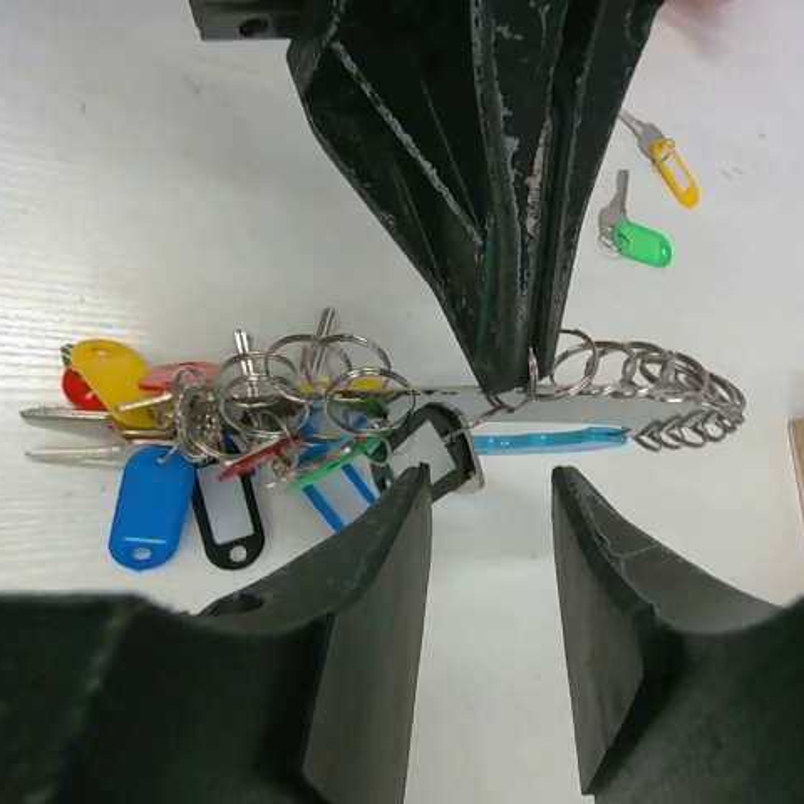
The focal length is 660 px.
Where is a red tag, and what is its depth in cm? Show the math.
Position in the image: (77, 392)
Endpoints: (63, 374), (92, 409)
Span in pixels = √((92 − 63)² + (409 − 374)²) = 45 px
True span ≈ 1.6 cm
Depth = focal length × true span / span in pixels = 660 × 1.6 / 45 = 23.5 cm
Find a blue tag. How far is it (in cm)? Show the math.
Position in the image: (156, 489)
Endpoints: (139, 570), (165, 447)
Span in pixels = √((165 − 139)² + (570 − 447)²) = 126 px
True span ≈ 4.3 cm
Depth = focal length × true span / span in pixels = 660 × 4.3 / 126 = 22.5 cm
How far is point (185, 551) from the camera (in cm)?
24.0
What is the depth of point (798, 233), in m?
0.491
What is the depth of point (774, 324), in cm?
45.5
